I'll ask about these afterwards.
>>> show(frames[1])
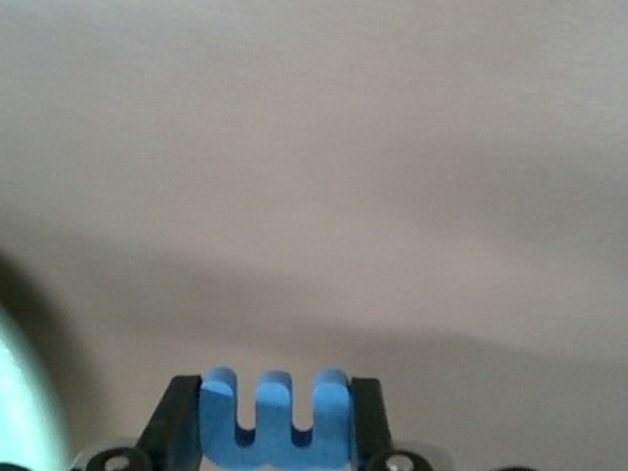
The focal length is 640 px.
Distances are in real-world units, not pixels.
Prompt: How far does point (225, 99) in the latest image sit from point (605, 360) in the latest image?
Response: 152 millimeters.

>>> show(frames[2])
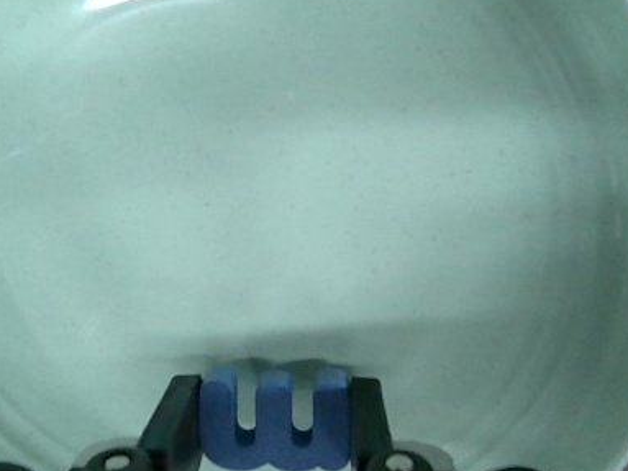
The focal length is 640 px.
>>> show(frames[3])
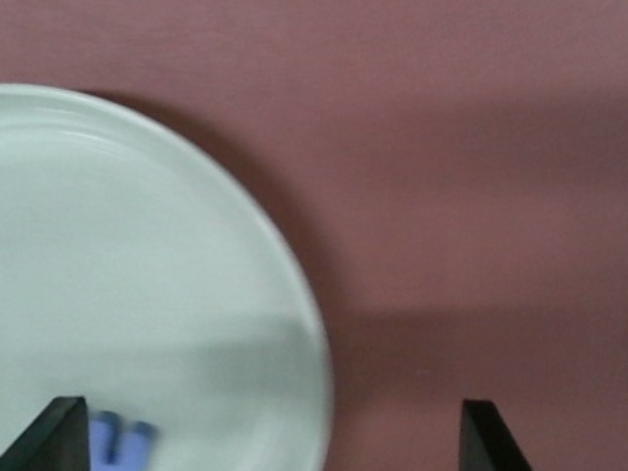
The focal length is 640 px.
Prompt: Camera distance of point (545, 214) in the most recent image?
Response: 214 millimeters.

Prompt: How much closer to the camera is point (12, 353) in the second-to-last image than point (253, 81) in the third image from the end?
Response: 31 millimeters.

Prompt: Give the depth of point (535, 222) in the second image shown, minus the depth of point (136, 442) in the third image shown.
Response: -94 millimeters.

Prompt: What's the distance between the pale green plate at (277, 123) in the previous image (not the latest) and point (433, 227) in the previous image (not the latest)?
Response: 43 millimeters.

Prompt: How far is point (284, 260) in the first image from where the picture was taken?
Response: 217 millimeters.

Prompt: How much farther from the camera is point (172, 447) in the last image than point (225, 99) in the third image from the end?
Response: 38 millimeters.

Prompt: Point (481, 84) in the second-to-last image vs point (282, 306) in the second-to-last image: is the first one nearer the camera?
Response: Yes.

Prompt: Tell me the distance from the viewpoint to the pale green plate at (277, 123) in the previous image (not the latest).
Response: 142 millimeters.

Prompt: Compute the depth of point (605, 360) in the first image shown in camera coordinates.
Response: 212 millimeters.

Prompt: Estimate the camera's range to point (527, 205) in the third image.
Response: 214 millimeters.

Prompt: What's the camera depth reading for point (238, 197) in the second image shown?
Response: 149 millimeters.

